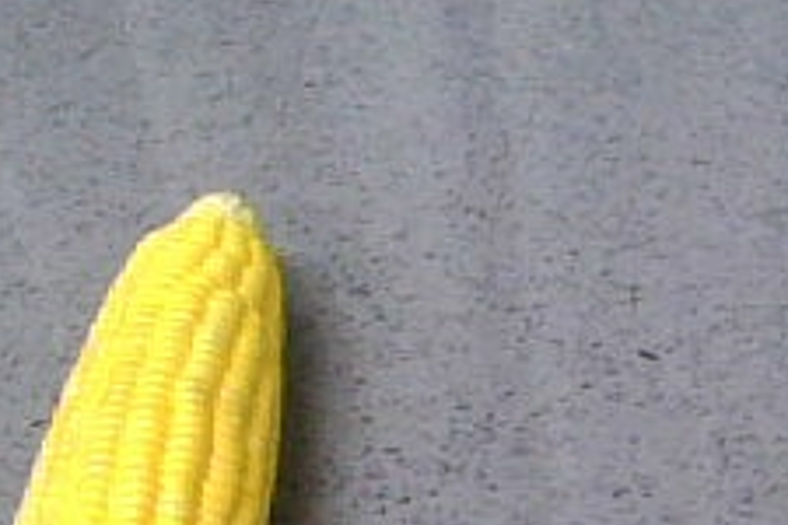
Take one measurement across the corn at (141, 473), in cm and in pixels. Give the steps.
Actual span ≈ 4.9 cm
Opposite edges: (41, 448), (268, 505)
Span in the image = sqrt((268 - 41)^2 + (505 - 448)^2) = 234 px
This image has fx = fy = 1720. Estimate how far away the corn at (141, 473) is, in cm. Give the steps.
Distance = focal length * actual span / span in the image = 1720 * 4.9 / 234 = 36.0 cm
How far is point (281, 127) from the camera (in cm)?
55.2
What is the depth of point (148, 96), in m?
0.570
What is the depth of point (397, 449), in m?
0.423
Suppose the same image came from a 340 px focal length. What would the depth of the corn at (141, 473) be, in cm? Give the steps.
Distance = focal length * actual span / span in the image = 340 * 4.9 / 234 = 7.1 cm
